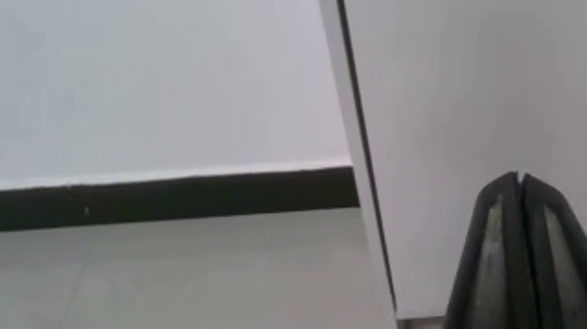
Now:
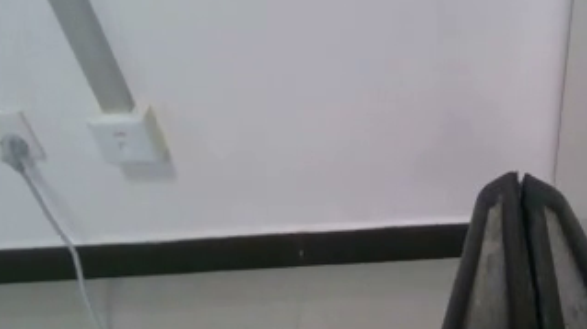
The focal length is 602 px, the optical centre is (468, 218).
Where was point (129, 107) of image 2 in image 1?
out of view
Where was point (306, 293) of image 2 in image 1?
[86, 258]
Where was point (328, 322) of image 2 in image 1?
[105, 295]
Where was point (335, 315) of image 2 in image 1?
[116, 286]
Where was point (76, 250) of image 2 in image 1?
out of view
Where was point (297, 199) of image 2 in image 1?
[53, 145]
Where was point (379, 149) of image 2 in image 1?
[137, 81]
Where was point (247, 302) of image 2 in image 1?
[14, 270]
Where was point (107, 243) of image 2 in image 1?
out of view
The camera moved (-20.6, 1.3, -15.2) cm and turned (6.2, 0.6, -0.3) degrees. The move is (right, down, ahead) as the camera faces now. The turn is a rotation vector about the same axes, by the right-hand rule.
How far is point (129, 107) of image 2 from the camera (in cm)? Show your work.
In image 1: out of view, so can't triangulate
Estimated depth: about 64.0 cm
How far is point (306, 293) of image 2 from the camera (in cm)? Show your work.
In image 1: (86, 258)
Lens distortion: small
Without the rotation = (86, 258) rotated by (-6.2, -0.6, 0.3) degrees = (72, 323)
Parallax in x = 72 - 306 = -234 px
Pixels from centre = 72 - 468 = -396 px
Depth = (focal length * move right - pixels from centre * move ahead) / parallax = (602 * (-20.6) - (-396) * (-15.2)) / (-234) = (-12401.2 - 6019.2) / (-234) = -18420.4 / (-234) = 78.7 cm
